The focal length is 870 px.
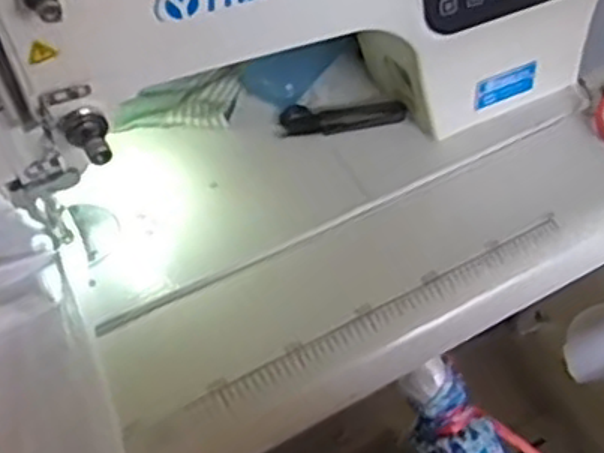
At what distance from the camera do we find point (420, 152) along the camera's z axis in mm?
688

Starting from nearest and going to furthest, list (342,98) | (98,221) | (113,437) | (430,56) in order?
1. (113,437)
2. (430,56)
3. (98,221)
4. (342,98)

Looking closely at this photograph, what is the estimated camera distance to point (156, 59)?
538 millimetres

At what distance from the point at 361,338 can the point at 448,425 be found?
23.3 centimetres

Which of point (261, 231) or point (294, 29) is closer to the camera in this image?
point (294, 29)

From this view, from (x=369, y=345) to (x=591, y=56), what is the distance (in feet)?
1.077

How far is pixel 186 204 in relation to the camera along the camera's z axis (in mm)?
676

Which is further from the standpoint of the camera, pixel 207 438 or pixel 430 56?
pixel 430 56

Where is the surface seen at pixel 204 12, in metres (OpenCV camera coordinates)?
(-0.056, -0.126, 0.526)

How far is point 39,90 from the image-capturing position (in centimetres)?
51.7

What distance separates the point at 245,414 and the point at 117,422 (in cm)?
7.3

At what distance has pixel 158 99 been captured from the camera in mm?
739

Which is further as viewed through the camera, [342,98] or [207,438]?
[342,98]

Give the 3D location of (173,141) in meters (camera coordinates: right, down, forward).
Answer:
(-0.097, -0.067, 0.709)

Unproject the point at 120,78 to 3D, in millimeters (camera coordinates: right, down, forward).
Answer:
(-104, -88, 538)

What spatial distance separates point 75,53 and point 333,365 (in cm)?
24.4

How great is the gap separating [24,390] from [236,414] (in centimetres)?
12.3

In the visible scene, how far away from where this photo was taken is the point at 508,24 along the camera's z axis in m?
0.626

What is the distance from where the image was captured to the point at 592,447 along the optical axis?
1.257 meters

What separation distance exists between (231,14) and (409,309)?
22.5cm

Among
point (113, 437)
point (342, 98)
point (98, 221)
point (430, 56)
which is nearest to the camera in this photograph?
point (113, 437)

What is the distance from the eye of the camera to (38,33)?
0.494 meters

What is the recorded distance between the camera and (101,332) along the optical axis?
0.591m
